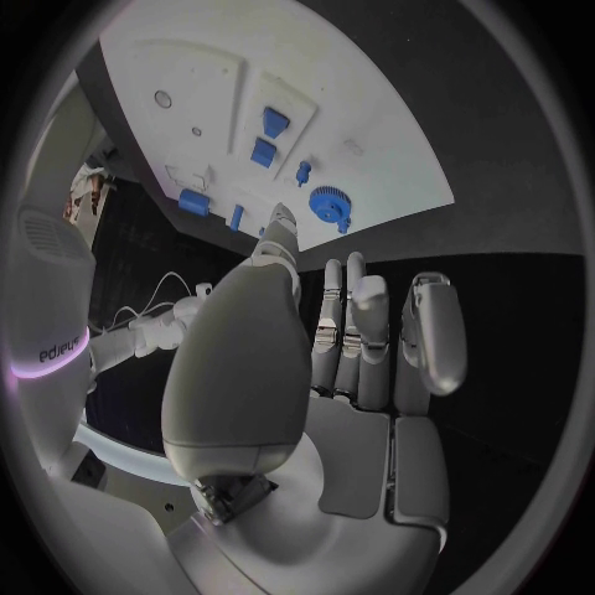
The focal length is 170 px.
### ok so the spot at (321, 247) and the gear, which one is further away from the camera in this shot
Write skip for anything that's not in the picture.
spot at (321, 247)

